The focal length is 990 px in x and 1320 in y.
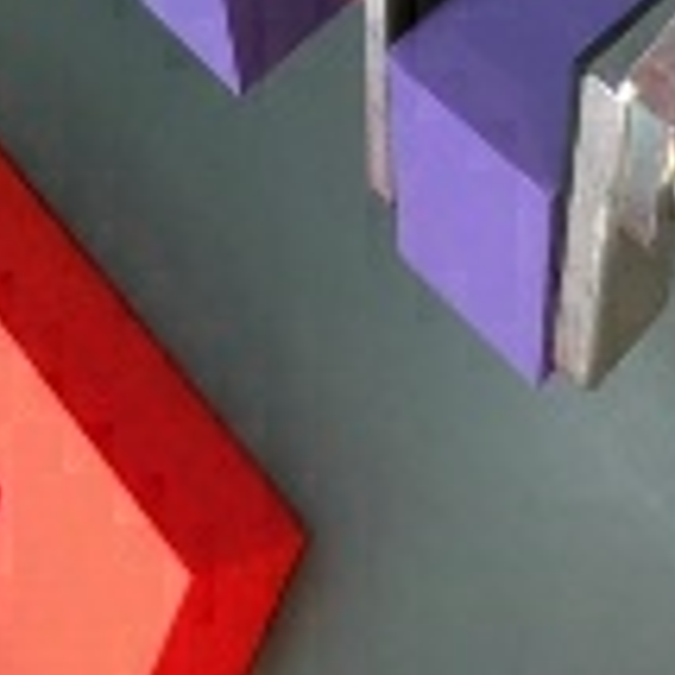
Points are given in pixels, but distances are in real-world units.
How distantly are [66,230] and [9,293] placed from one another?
0.169 feet

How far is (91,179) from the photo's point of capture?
0.34 meters

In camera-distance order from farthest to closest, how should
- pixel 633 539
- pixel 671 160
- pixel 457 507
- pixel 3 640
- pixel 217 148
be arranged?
1. pixel 217 148
2. pixel 3 640
3. pixel 457 507
4. pixel 633 539
5. pixel 671 160

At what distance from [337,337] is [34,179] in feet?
0.42

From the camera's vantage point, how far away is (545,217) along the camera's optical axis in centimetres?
12.9

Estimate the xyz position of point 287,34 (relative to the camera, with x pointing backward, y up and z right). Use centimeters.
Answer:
(-18.9, 4.2, -0.9)

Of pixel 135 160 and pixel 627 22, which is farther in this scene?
pixel 135 160

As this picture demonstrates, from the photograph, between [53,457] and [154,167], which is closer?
[53,457]

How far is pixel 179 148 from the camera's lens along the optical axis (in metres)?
0.32

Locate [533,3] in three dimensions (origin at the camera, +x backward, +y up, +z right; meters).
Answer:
(-0.146, 0.037, 0.029)

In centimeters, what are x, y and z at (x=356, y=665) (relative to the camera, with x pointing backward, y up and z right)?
(-28.4, -7.2, 0.6)

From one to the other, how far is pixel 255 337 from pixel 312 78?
5.9 centimetres

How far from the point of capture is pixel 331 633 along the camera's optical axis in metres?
0.29

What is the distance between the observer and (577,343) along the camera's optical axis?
0.438 ft

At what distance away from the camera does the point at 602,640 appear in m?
0.24

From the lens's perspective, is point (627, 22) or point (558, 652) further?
point (558, 652)

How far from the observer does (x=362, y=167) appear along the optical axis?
0.28 m

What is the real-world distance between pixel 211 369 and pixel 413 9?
176mm

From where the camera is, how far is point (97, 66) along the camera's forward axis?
33.5 cm

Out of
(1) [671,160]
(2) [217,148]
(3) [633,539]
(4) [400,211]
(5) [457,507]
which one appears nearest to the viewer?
(1) [671,160]

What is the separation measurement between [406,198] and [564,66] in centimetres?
2.8

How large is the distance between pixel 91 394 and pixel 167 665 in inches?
2.41

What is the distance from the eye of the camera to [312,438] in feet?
0.96
